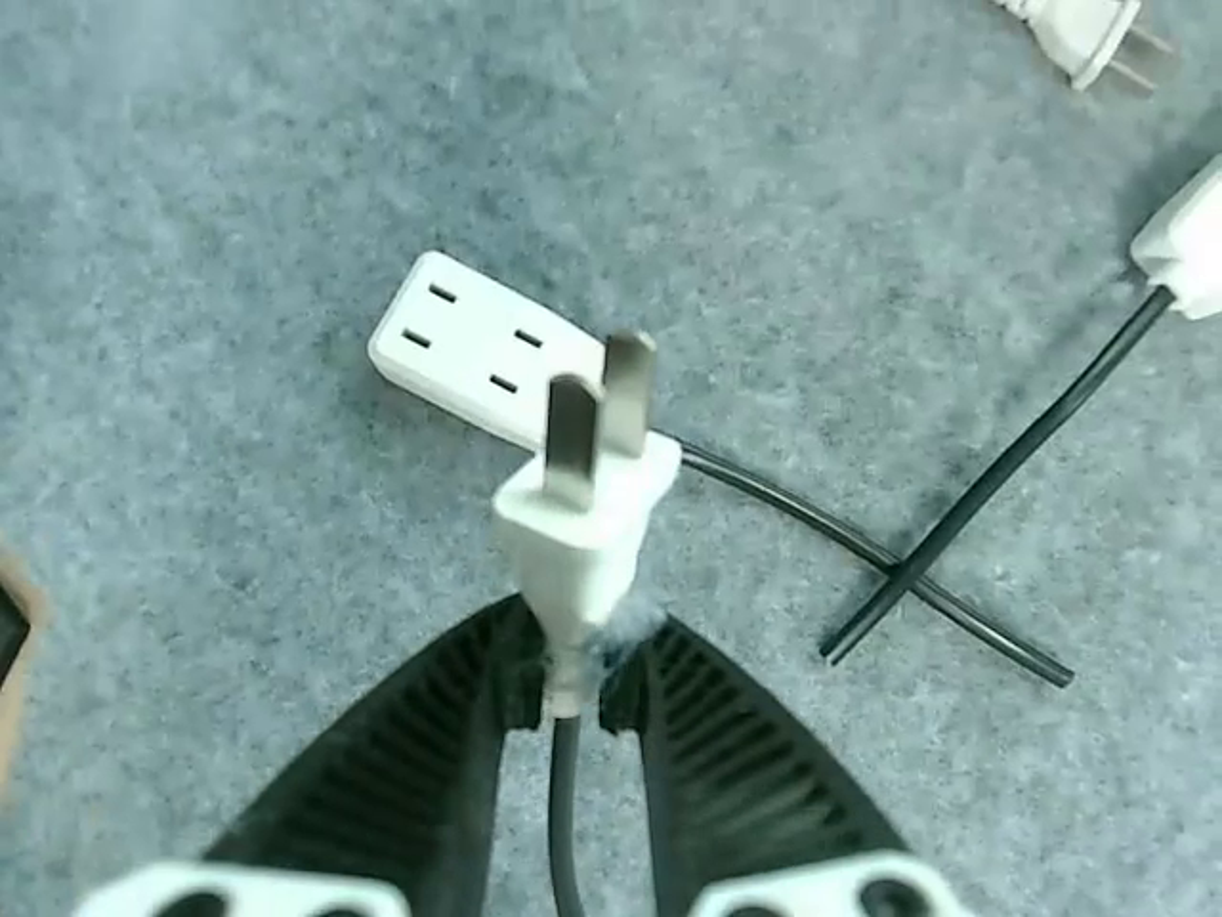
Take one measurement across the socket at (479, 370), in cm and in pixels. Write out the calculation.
Physical size ~ 3.1 cm
Opposite edges: (456, 415), (519, 295)
Size in the image = sqrt((519 - 456)**2 + (415 - 295)**2) = 136 px
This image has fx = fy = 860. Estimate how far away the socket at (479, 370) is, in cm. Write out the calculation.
Distance = focal length * physical size / size in the image = 860 * 3.1 / 136 = 19.6 cm
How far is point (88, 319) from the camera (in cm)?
20.3
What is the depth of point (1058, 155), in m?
0.232
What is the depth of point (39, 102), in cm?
20.7
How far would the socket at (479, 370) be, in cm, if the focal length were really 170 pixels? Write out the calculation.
Distance = focal length * physical size / size in the image = 170 * 3.1 / 136 = 3.9 cm
